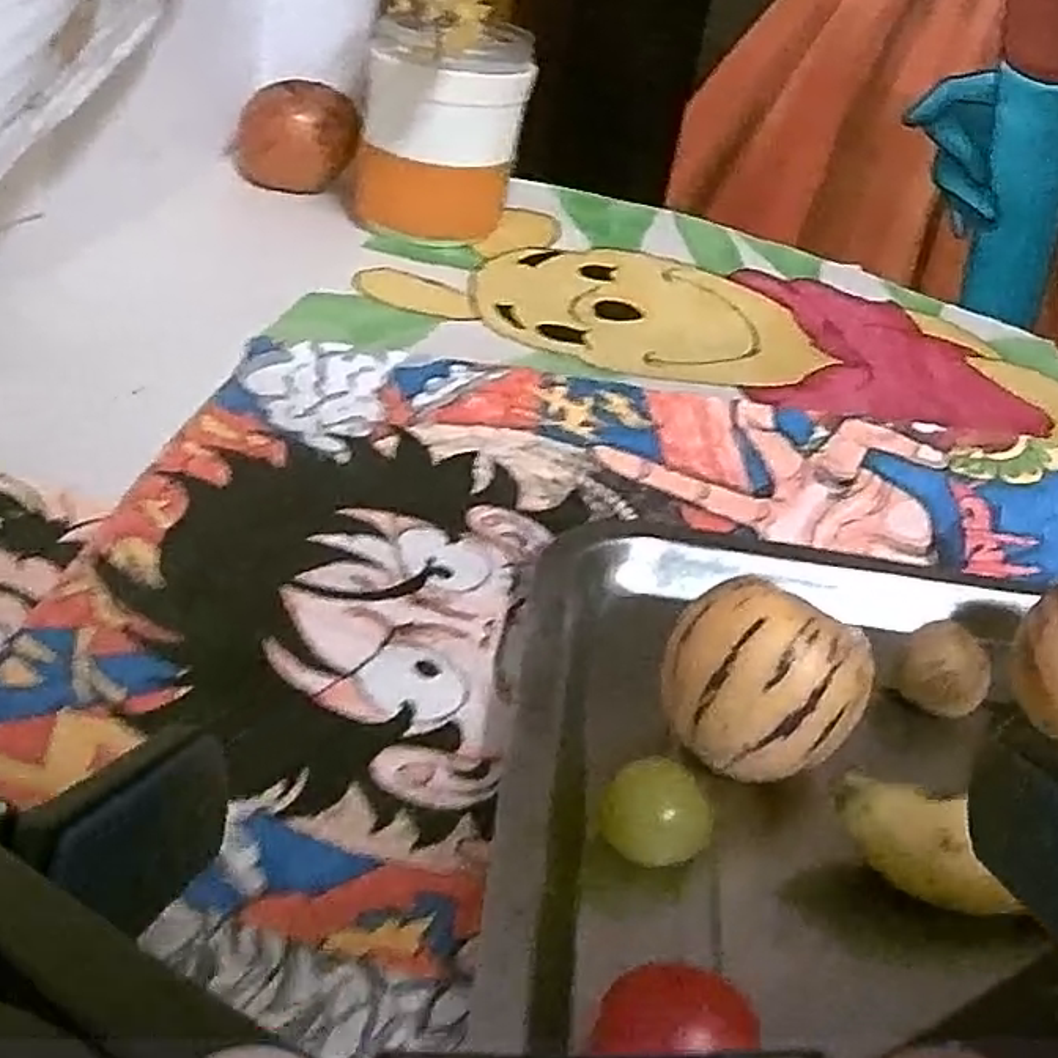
If this photo were flipped top-to-bottom, would the small brown fruit seen at [943, 669] appear to the left or right of the reddish apple? right
To push the reddish apple away from the green grape seen at [657, 811], which side of the reddish apple does my hand go on, left or right, from the camera's view? right
If the two objects were slid sideways until they lined up along the camera's line of sight, which would be blocked from view, the small brown fruit seen at [943, 669] or the reddish apple? the reddish apple
Switching sharp focus from the red fruit seen at [673, 1009] to the small brown fruit seen at [943, 669], should the focus distance move nearer or farther? farther
Viewed upside down, would the reddish apple look higher in the photo than the red fruit seen at [673, 1009]? no
